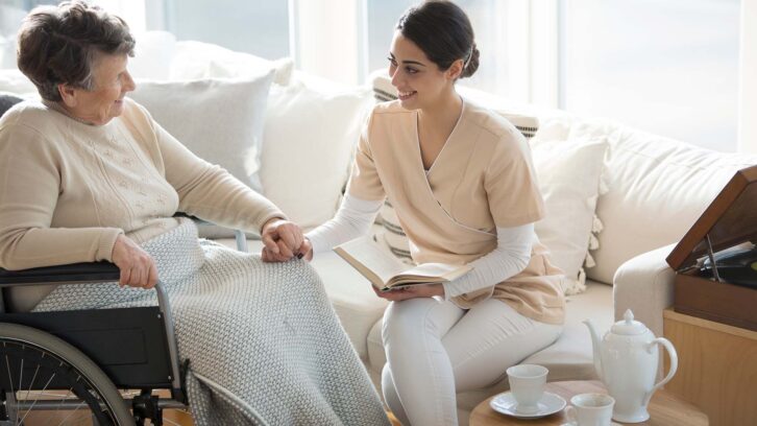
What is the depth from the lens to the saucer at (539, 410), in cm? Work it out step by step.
Edge pixels: (489, 404), (567, 405)
Real size across the line of sight ≈ 16.1 cm
Apparent size = √((567 - 489)² + (405 - 404)²) = 78 px
Focal length ≈ 1800 px
Depth = focal length × real size / apparent size = 1800 × 16.1 / 78 = 371.5 cm
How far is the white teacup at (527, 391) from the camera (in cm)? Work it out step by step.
Edge pixels: (526, 364), (526, 412)
Real size across the line of sight ≈ 9.9 cm
Apparent size = 412 - 364 = 48 px
Depth = focal length × real size / apparent size = 1800 × 9.9 / 48 = 371.2 cm
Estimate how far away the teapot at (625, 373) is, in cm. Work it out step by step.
Edge pixels: (623, 315), (649, 414)
Real size across the line of sight ≈ 21.0 cm
Apparent size = √((649 - 623)² + (414 - 315)²) = 102 px
Depth = focal length × real size / apparent size = 1800 × 21.0 / 102 = 370.6 cm
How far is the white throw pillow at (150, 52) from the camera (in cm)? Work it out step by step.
Edge pixels: (152, 30), (152, 80)
Real size across the line of sight ≈ 16.6 cm
Apparent size = 80 - 30 = 50 px
Depth = focal length × real size / apparent size = 1800 × 16.6 / 50 = 597.6 cm
